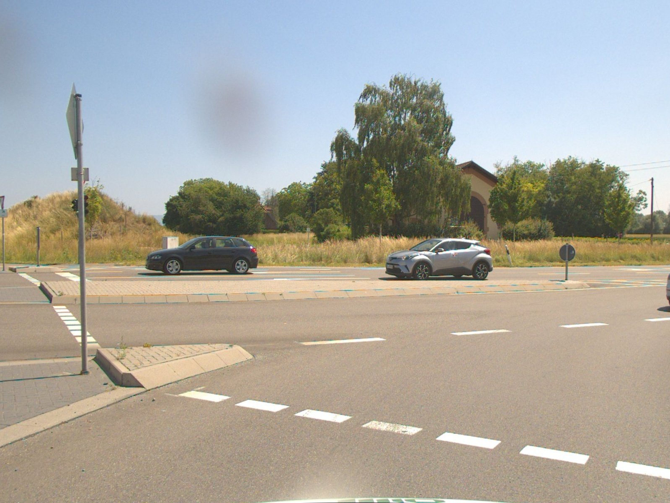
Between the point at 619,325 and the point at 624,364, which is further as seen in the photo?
the point at 619,325

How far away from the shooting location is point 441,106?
6331 cm

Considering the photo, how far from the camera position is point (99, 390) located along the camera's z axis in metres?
6.80

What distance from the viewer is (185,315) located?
13.7 m

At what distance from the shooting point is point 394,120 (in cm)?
6419

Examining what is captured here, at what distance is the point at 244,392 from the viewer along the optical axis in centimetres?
699

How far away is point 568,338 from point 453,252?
44.3ft

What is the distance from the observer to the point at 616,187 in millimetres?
48190

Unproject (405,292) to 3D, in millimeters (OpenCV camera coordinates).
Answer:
(2074, 1136, 19790)

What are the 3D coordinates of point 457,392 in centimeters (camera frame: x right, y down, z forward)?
(132, 144, 721)

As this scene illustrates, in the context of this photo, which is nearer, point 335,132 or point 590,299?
point 590,299

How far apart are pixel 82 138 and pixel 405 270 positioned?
60.3ft

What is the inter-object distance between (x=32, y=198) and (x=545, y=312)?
208 feet

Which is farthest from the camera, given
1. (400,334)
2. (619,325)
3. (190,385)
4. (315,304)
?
(315,304)

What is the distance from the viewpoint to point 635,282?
25754mm

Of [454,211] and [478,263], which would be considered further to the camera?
[454,211]

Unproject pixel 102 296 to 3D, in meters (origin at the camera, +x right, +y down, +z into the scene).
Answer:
(-5.42, 0.99, 15.99)

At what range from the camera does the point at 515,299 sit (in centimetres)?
1887

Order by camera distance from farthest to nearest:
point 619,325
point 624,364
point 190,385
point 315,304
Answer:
point 315,304 > point 619,325 > point 624,364 > point 190,385

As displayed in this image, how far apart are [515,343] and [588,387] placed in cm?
333

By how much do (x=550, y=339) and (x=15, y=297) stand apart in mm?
12535

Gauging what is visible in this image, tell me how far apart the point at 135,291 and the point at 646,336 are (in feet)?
38.4

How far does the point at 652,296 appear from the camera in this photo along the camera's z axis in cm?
2084
